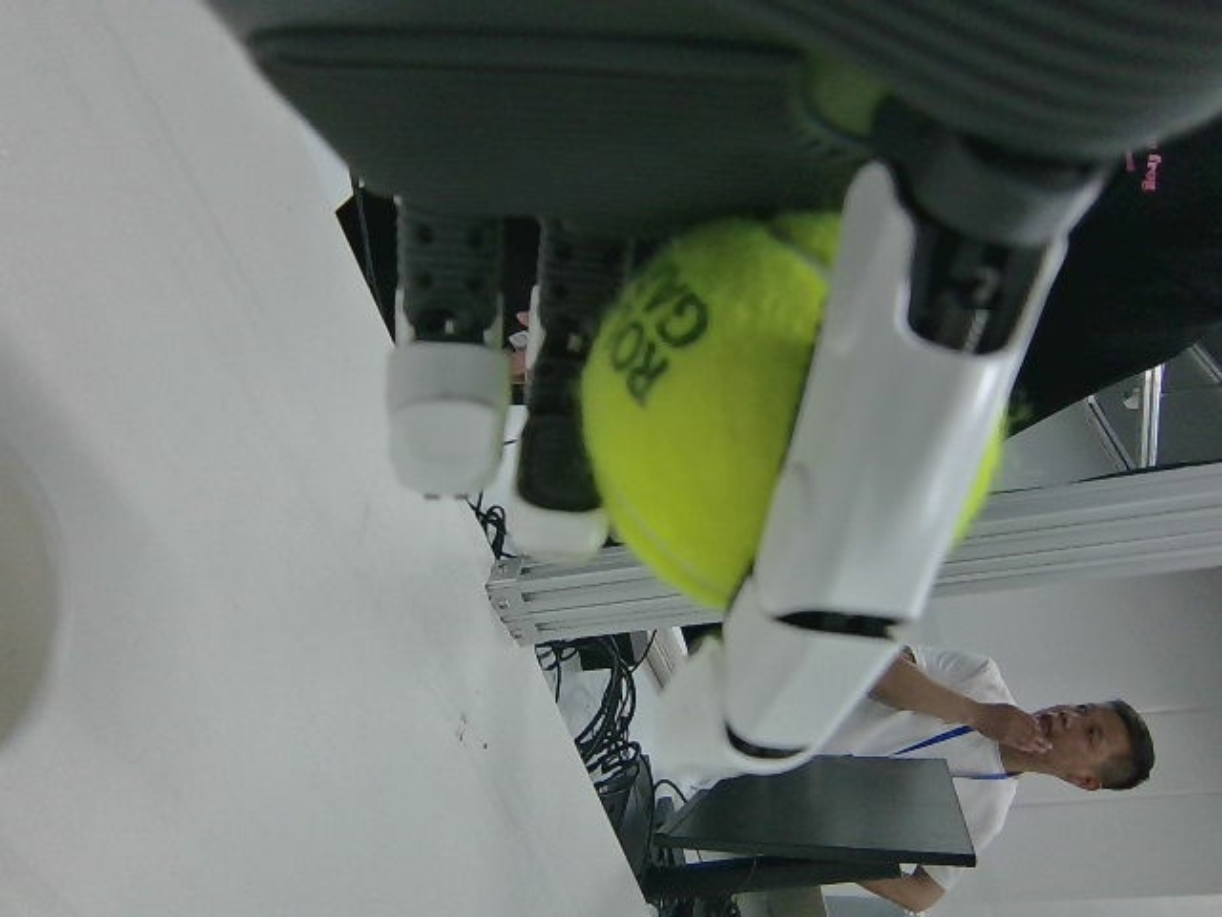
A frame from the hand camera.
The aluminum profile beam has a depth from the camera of 22 in.
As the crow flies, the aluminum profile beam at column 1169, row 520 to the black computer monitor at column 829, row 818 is 26 in.
